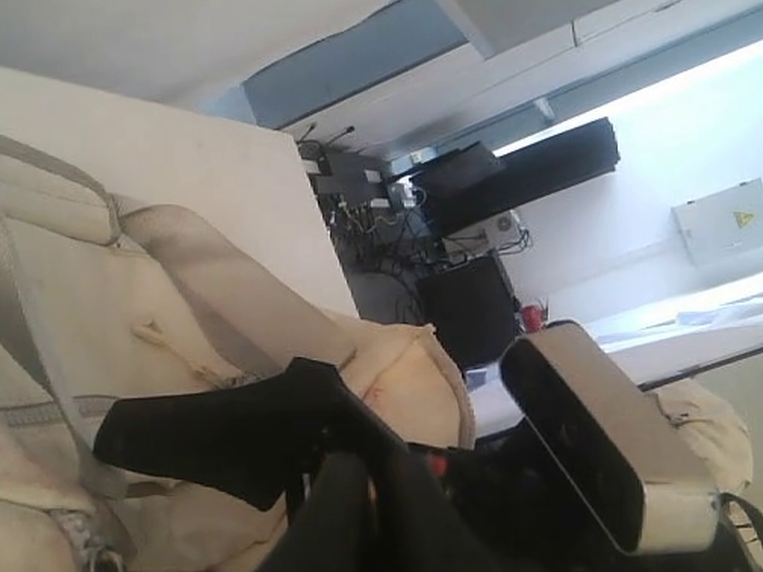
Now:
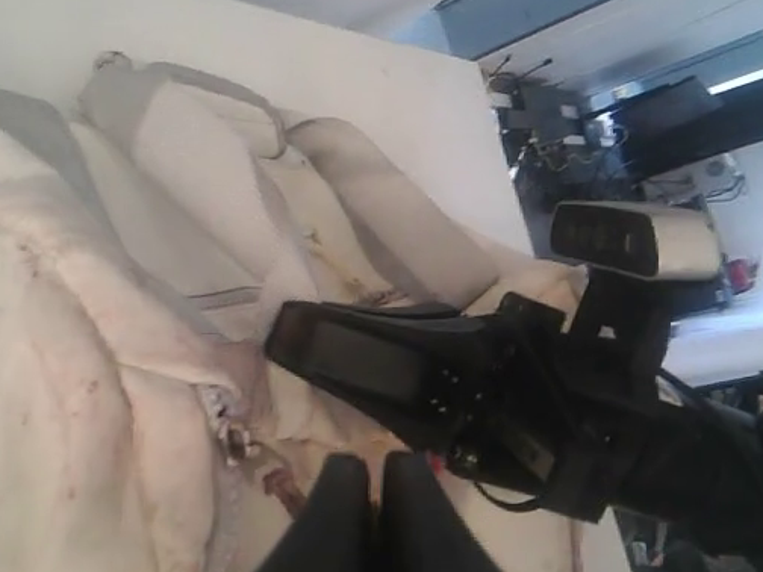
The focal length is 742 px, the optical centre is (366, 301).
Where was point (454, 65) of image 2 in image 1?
[267, 136]
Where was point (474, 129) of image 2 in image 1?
[294, 199]
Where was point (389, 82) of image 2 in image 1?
[206, 155]
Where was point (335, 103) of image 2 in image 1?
[150, 179]
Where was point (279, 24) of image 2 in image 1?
[81, 98]
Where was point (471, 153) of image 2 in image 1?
[294, 223]
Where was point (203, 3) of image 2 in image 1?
out of view
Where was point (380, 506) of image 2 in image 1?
on the gripper
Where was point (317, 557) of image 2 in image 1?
on the gripper
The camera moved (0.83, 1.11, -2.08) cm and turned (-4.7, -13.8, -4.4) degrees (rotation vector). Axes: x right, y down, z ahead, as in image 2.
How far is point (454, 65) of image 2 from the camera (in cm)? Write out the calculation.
Match in image 1: (267, 136)
Lens distortion: small
Without the rotation = (267, 136) rotated by (4.7, 13.8, 4.4) degrees = (462, 70)
Shift in x = 462 - 454 = 8 px, too small to triangulate
Depth ≈ 74.5 cm
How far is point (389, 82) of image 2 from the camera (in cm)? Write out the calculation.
Match in image 1: (206, 155)
Lens distortion: small
Without the rotation = (206, 155) rotated by (4.7, 13.8, 4.4) degrees = (400, 89)
Shift in x = 400 - 389 = 11 px
Pixels from centre = 400 - 366 = 34 px
Depth = (focal length × move right - pixels from centre × move ahead) / shift = (742 × 0.83 - 34 × (-2.08)) / 11 = (615.86 - (-70.72)) / 11 = 686.58 / 11 = 62.4 cm
